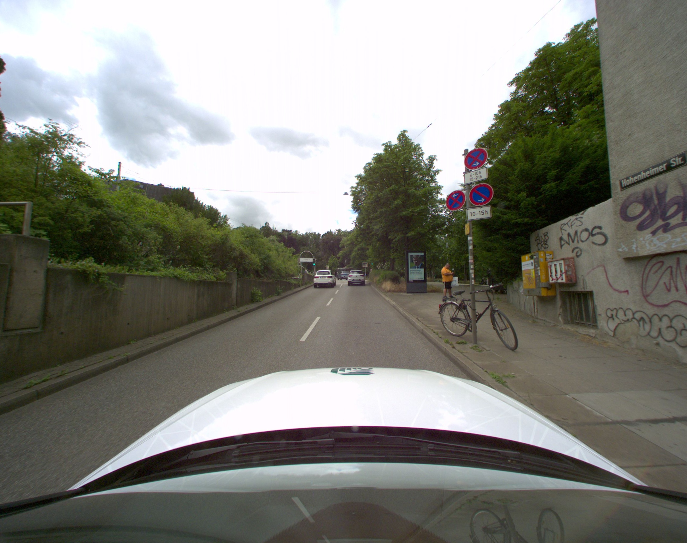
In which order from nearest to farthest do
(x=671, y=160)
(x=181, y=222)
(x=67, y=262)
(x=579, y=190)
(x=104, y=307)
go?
(x=671, y=160) → (x=67, y=262) → (x=104, y=307) → (x=579, y=190) → (x=181, y=222)

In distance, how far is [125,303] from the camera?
5.04 m

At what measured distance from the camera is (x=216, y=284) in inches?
334

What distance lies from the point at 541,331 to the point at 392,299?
7.33 m

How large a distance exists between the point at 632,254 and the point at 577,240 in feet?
4.09

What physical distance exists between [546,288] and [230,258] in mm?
11923

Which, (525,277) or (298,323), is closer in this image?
(525,277)

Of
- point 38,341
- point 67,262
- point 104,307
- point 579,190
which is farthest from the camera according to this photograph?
point 579,190

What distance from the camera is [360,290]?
2035 cm

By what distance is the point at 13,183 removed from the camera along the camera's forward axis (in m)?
4.16

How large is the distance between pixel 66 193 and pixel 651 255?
10432 millimetres

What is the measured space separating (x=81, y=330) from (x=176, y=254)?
224 inches

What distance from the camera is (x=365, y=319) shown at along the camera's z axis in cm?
821

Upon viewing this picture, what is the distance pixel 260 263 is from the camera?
12.8 m

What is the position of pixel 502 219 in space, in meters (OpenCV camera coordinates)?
(3.98, -1.29, 6.61)

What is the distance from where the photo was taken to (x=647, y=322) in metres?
3.73

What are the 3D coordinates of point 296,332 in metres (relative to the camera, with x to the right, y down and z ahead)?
(-1.34, 1.59, 6.67)

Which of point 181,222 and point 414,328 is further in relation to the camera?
point 181,222

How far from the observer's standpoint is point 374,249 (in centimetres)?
2853

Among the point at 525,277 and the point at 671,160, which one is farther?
the point at 525,277

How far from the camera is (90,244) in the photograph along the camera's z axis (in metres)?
6.37

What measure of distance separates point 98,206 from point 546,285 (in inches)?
409

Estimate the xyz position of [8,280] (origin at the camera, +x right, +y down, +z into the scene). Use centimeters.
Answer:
(-441, 14, 334)
